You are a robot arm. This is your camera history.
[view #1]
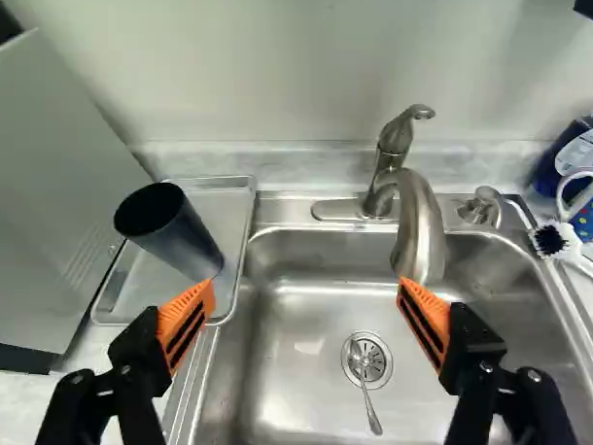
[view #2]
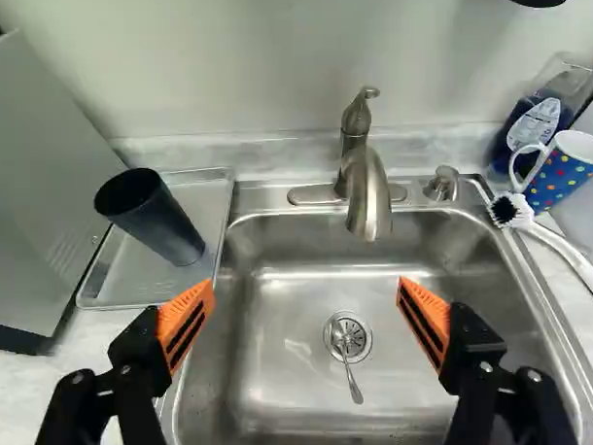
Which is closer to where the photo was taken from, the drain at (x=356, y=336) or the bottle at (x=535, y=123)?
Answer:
The bottle.
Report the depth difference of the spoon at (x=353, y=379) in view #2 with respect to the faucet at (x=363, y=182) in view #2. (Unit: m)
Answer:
Approx. 0.228 m.
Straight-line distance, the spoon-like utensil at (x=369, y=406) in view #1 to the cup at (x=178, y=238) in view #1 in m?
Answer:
Approx. 0.490 m.
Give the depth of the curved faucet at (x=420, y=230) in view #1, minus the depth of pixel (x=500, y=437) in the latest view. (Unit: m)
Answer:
-0.107 m.
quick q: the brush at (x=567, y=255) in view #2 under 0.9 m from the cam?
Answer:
Yep.
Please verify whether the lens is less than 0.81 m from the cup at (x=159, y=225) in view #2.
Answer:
Yep.
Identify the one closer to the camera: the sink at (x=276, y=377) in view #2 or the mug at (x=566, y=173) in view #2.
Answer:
The mug.
